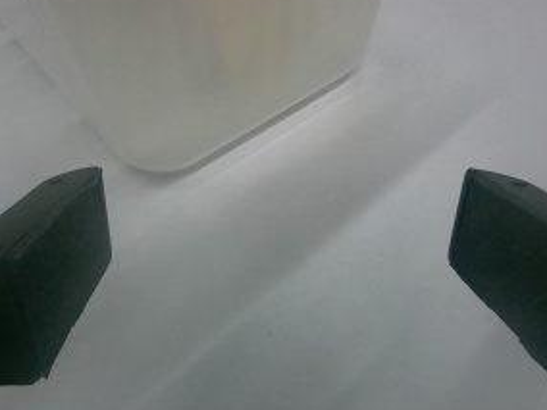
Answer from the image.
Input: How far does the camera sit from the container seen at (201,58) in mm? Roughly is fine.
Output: Its depth is about 130 millimeters.
